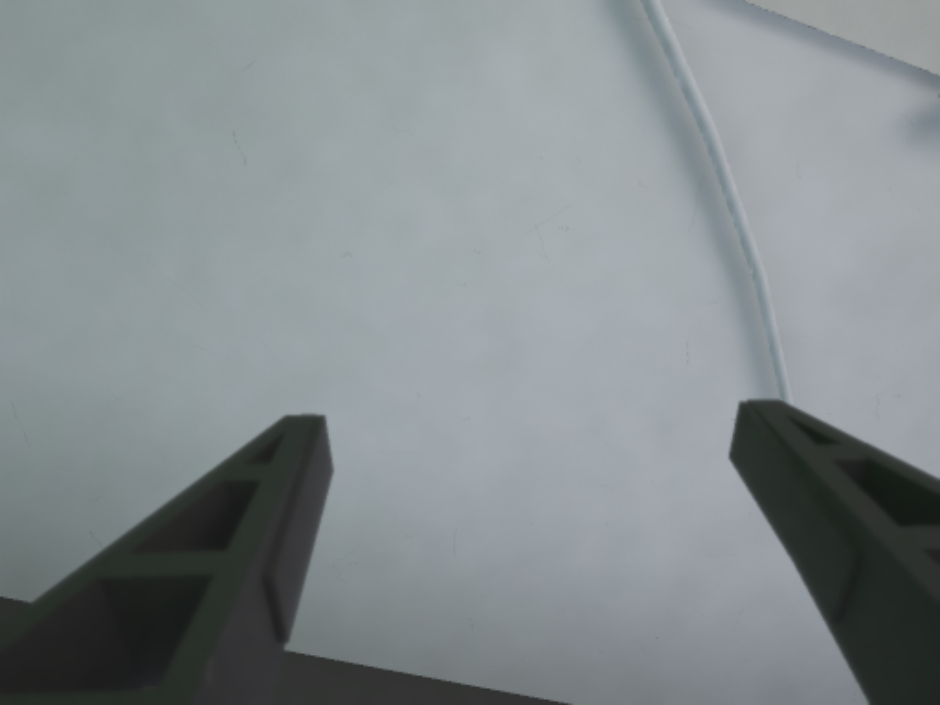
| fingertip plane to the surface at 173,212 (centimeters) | 14.7 |
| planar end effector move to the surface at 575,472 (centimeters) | right: 4.7 and down: 14.5 |
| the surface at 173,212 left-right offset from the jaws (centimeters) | left: 11.2 |
